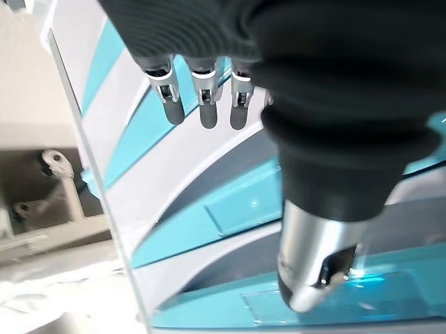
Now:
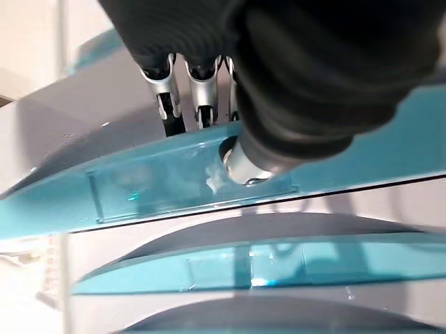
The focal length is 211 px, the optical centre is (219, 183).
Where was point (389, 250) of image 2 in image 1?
out of view
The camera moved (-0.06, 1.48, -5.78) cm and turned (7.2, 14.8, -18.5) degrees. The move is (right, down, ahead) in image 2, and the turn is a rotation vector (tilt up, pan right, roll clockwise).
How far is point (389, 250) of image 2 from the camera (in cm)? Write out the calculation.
Match in image 1: out of view, so can't triangulate
Estimated depth ≈ 12.4 cm
